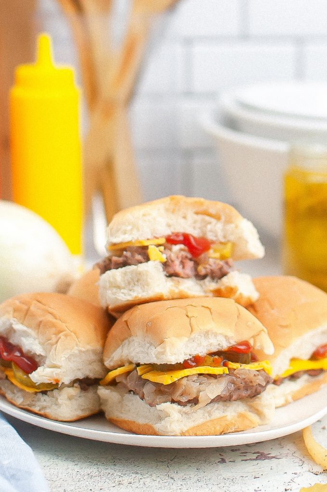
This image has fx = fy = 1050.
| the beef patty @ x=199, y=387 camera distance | 18.0 inches |
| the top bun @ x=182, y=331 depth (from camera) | 17.8 inches |
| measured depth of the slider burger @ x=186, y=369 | 17.9 inches |
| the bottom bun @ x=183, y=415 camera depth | 17.9 inches |
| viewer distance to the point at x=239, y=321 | 18.4 inches |
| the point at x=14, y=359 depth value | 18.8 inches |
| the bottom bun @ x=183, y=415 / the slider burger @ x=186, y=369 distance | 0.8 inches |
